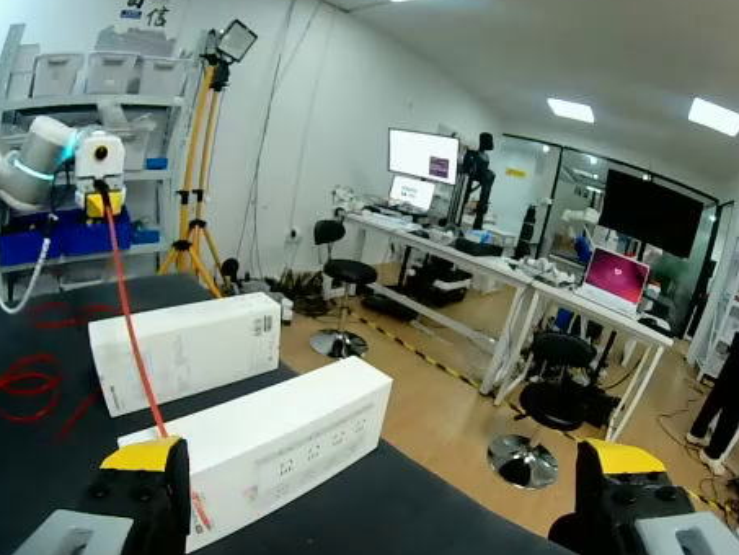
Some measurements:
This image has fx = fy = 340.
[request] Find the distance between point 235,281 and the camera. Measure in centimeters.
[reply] ~208.2 centimeters
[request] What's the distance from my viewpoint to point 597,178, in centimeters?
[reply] ~451.4 centimeters
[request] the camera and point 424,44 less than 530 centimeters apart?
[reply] yep
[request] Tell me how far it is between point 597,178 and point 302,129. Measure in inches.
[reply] ~181.1 inches
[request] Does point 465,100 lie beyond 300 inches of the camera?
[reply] nope
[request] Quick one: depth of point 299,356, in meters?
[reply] ~2.005 meters
